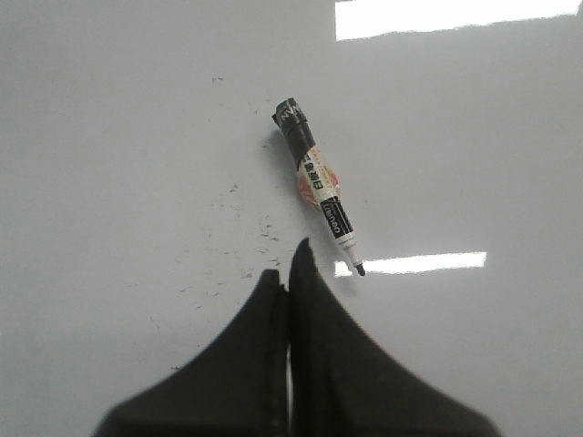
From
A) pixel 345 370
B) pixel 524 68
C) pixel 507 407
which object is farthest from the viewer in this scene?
pixel 524 68

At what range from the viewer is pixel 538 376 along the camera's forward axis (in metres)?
0.31

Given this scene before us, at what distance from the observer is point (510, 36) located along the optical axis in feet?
1.20

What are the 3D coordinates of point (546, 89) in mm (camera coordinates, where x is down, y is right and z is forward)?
(-86, 201, 356)

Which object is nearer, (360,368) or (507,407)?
(360,368)

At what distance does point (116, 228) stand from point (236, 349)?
288 millimetres

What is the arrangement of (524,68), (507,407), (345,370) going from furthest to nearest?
(524,68) → (507,407) → (345,370)

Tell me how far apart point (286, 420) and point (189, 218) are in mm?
278

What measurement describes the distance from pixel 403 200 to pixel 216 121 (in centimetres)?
15.9

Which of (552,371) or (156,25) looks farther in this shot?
(156,25)

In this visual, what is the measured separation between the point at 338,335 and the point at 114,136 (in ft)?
1.04

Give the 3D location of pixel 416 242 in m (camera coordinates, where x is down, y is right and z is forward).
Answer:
(0.033, 0.093, 0.334)

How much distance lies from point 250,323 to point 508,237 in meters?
0.29

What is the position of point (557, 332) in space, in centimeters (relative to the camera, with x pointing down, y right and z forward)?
(9.5, 18.7, 31.7)

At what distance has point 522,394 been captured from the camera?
30.9 centimetres

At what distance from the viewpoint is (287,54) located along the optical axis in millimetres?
367

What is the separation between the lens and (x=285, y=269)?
0.33m

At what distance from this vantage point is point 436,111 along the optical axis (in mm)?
354

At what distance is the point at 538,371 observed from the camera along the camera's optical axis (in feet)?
1.02

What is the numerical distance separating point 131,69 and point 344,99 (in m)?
0.17

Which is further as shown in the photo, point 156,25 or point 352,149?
point 156,25

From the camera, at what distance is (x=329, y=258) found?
0.33 meters

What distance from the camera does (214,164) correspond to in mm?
349
